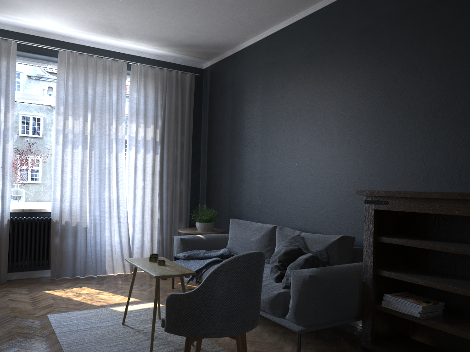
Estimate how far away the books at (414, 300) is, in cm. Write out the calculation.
Endpoints: (384, 294), (444, 304)
True span ≈ 41.0 cm
Span in pixels = √((444 - 384)² + (304 - 294)²) = 61 px
Focal length ≈ 410 px
Depth = focal length × true span / span in pixels = 410 × 41.0 / 61 = 275.6 cm
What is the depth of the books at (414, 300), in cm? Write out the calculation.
Endpoints: (384, 294), (443, 307)
True span ≈ 40.9 cm
Span in pixels = √((443 - 384)² + (307 - 294)²) = 60 px
Depth = focal length × true span / span in pixels = 410 × 40.9 / 60 = 279.5 cm
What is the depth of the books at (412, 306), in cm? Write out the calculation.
Endpoints: (382, 304), (443, 308)
True span ≈ 41.1 cm
Span in pixels = √((443 - 382)² + (308 - 304)²) = 61 px
Depth = focal length × true span / span in pixels = 410 × 41.1 / 61 = 276.2 cm
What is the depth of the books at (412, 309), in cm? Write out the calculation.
Endpoints: (382, 304), (443, 309)
True span ≈ 41.3 cm
Span in pixels = √((443 - 382)² + (309 - 304)²) = 61 px
Depth = focal length × true span / span in pixels = 410 × 41.3 / 61 = 277.6 cm
